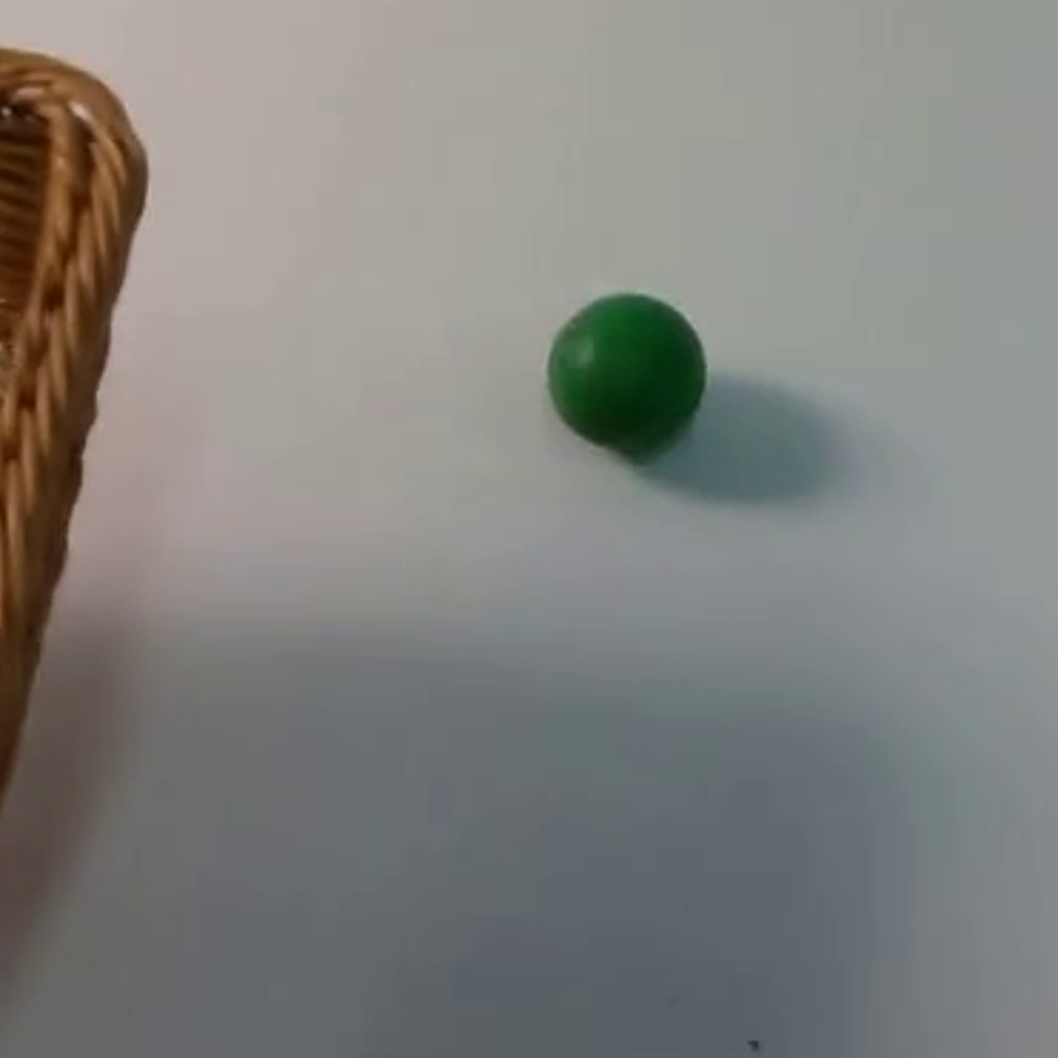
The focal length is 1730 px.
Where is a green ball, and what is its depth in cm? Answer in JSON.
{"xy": [625, 366], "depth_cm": 46.7}
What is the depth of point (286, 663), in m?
0.453
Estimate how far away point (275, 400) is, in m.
0.505
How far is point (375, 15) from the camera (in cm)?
60.8
